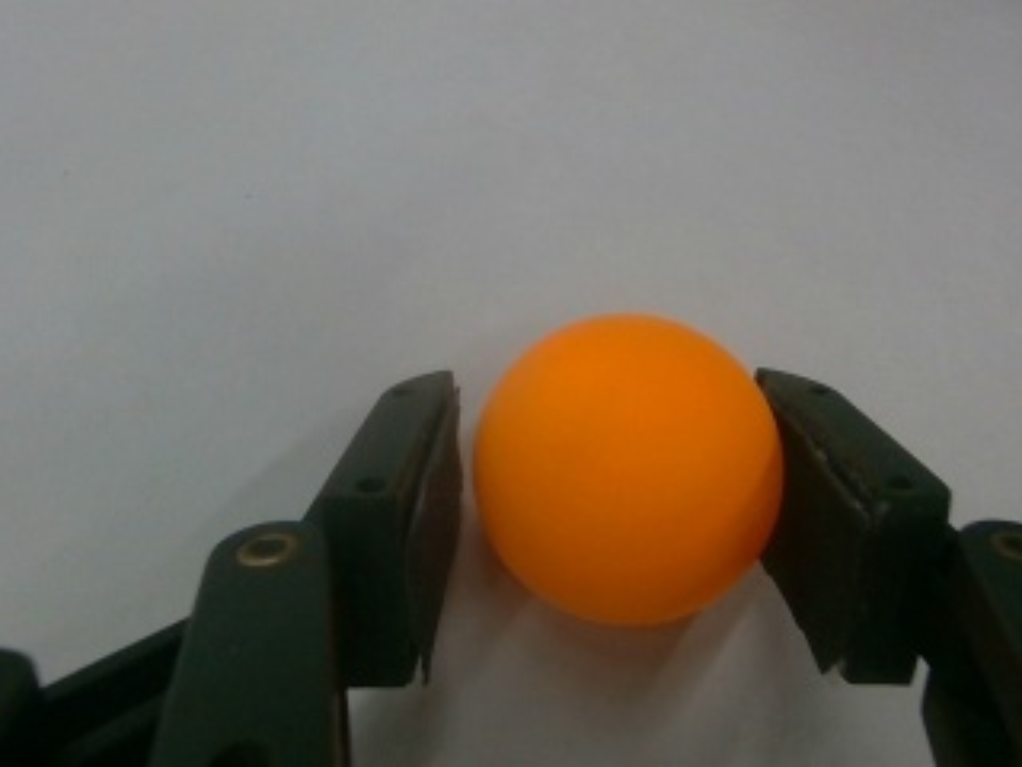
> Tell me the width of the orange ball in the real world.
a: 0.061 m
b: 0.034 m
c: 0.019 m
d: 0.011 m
b
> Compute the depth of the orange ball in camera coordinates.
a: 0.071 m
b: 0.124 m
a
